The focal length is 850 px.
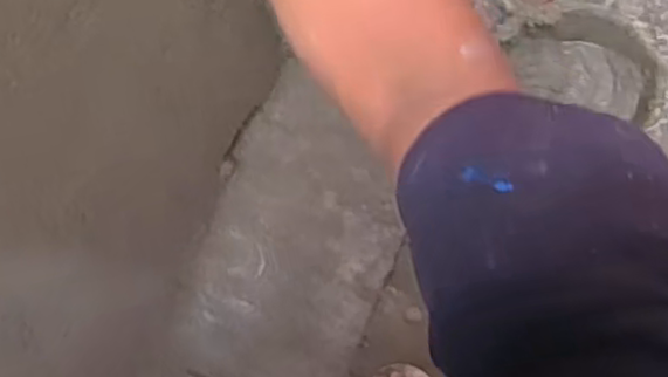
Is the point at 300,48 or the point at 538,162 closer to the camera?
the point at 538,162

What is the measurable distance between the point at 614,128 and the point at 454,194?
0.09 metres

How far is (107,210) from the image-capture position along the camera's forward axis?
100.3 cm

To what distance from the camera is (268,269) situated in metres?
1.40

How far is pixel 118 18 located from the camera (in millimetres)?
839

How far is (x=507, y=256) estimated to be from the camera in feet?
0.96

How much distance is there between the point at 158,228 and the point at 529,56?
66.7 cm

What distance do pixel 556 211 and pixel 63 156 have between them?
66.5 centimetres

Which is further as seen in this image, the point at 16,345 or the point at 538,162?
the point at 16,345

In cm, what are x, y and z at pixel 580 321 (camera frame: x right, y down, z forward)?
(7.4, 4.0, 24.9)

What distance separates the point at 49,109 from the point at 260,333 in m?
0.68

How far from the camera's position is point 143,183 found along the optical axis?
1080 mm

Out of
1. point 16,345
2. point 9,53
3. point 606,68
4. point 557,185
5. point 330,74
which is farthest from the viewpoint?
point 606,68

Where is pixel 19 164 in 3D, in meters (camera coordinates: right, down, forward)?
(-0.274, -0.023, 0.800)

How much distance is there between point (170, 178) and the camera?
1164 mm

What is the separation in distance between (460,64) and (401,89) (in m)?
0.03

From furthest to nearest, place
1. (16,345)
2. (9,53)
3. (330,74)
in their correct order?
(16,345)
(9,53)
(330,74)

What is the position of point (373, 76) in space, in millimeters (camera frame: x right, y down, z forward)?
(19, -53, 398)

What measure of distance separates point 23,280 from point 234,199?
0.53m

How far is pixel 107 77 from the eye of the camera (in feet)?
2.87

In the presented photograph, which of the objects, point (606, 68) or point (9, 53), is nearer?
point (9, 53)

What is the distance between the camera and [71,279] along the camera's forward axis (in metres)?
0.99

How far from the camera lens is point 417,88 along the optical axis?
0.39m
